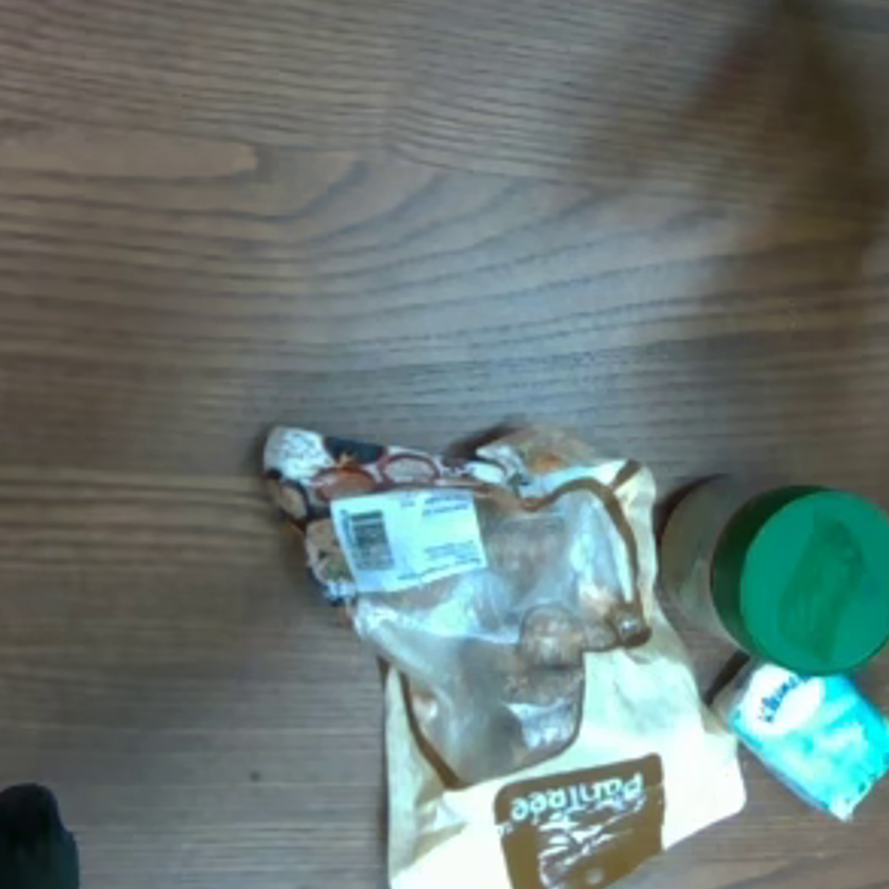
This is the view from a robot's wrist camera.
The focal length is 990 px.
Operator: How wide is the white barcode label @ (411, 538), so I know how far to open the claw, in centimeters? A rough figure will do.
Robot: 3 centimeters
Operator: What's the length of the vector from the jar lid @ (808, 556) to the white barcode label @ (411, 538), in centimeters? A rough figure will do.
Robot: 14 centimeters
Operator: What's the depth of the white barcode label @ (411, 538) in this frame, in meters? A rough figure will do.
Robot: 0.35 meters
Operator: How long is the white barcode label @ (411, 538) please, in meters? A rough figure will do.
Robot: 0.05 meters
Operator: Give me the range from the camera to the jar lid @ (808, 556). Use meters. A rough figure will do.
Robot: 0.34 meters
